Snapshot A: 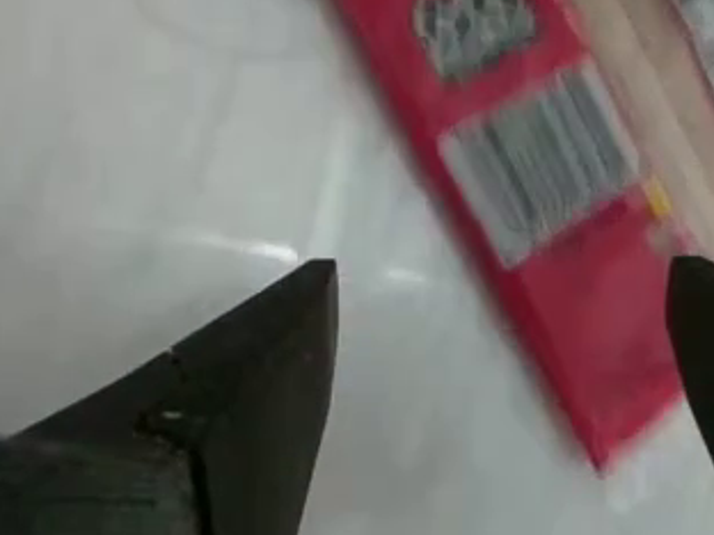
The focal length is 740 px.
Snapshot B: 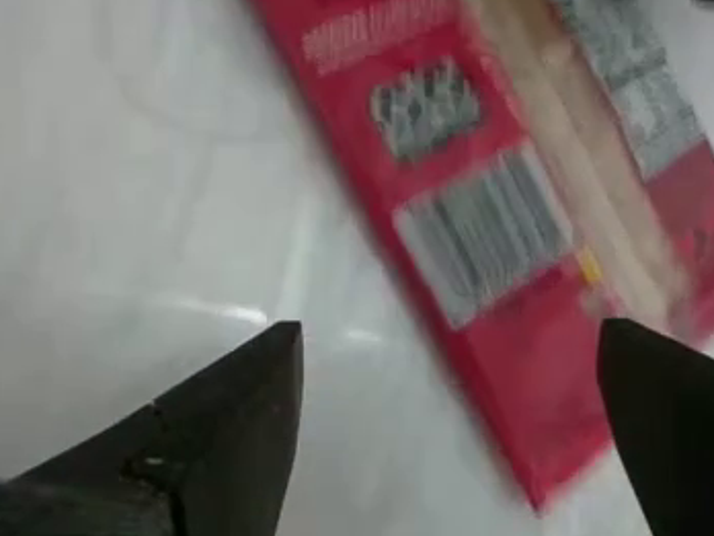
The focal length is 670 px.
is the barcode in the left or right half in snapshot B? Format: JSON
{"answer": "right"}
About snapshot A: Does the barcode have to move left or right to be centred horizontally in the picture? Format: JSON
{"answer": "left"}
